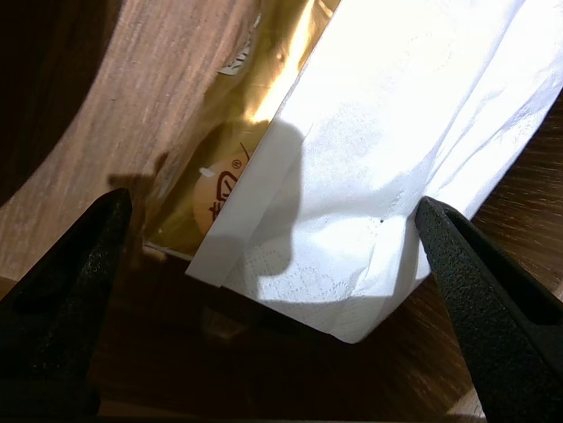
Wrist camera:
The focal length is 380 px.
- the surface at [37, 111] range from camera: 15.3 centimetres
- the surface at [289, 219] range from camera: 11.6 centimetres
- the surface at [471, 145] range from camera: 13.0 centimetres
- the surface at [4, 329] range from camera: 6.7 centimetres
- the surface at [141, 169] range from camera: 17.1 centimetres
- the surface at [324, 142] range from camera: 11.1 centimetres
